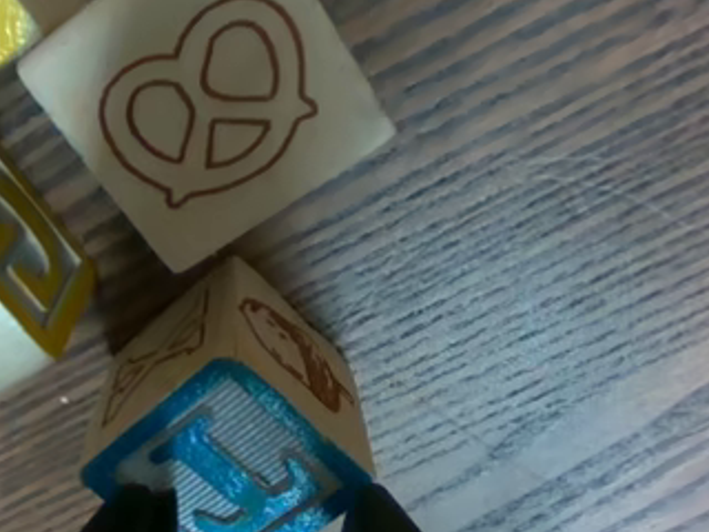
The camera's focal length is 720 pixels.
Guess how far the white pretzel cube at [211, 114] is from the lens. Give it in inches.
2.9
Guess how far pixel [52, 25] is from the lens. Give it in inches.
2.9
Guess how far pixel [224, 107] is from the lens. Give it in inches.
2.9
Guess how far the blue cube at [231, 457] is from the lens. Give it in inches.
3.6
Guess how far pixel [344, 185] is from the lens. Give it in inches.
4.4
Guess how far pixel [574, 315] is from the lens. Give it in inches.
4.9
